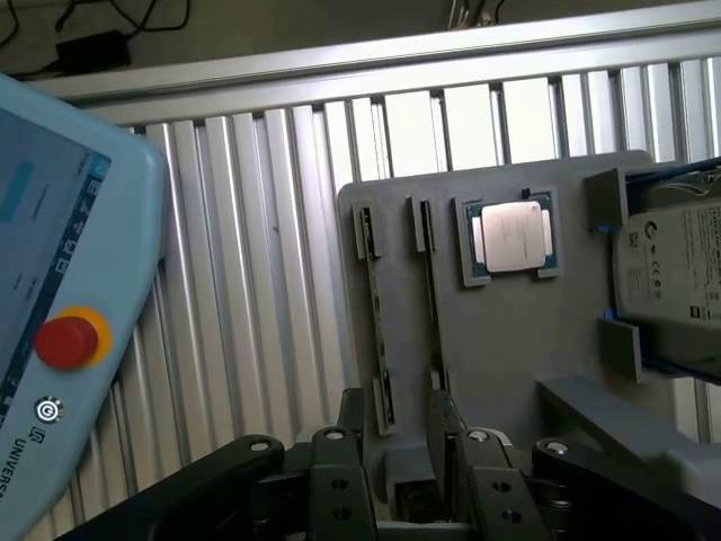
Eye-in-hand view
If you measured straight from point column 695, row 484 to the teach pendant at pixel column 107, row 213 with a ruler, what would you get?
31.2 centimetres

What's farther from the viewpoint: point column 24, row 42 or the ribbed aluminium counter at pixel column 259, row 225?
Point column 24, row 42

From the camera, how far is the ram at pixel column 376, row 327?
28.5 centimetres

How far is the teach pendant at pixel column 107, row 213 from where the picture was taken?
26.3 centimetres

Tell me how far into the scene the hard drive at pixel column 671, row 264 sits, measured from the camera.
23.1 centimetres

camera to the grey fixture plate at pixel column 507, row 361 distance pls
29.3 centimetres

